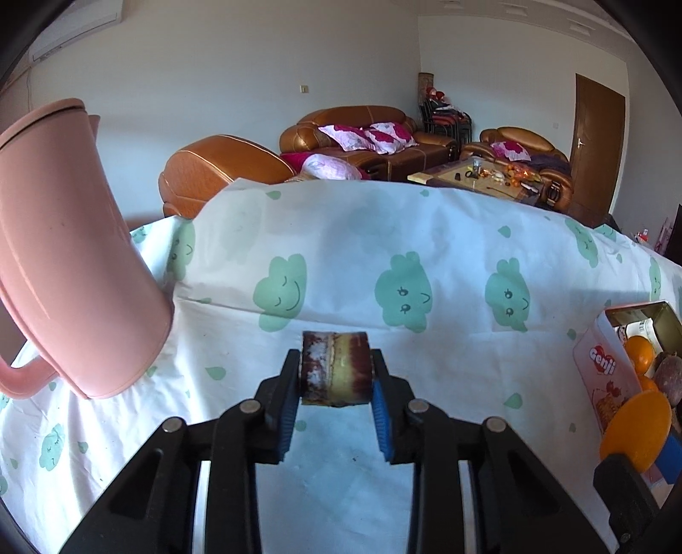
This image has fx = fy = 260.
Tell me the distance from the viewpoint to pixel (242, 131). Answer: approximately 1872 mm
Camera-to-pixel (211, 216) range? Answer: approximately 215 mm
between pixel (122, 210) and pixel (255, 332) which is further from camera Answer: pixel (122, 210)
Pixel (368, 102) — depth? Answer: approximately 2660 mm
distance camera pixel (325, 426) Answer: approximately 132 mm
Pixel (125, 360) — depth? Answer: approximately 147 mm
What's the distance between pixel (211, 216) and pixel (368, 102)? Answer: approximately 3427 mm
